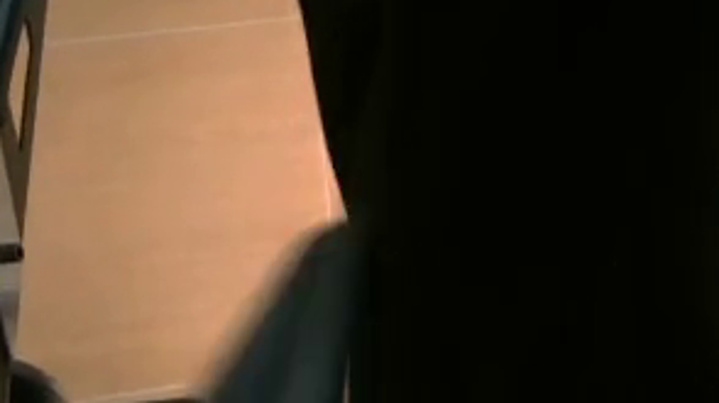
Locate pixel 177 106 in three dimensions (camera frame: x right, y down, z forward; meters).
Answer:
(-0.335, -0.177, 1.611)

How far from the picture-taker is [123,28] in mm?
1743

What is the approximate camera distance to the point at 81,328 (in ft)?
4.434

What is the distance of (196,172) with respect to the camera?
1515 millimetres

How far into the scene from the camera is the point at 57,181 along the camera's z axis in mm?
1527

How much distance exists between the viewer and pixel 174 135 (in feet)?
5.145

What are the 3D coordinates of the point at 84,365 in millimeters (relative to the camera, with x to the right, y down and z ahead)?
(-425, 262, 1313)

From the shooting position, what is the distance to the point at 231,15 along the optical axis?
5.702 ft

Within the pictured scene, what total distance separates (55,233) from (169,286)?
0.236 metres

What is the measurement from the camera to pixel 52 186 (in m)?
1.520

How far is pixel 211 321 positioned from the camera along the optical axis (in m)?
1.339

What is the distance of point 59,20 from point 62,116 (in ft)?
0.845

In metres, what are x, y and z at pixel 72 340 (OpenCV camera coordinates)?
(-0.451, 0.227, 1.341)

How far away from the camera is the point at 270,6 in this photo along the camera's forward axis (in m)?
1.742

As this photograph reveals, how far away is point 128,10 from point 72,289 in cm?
65.4
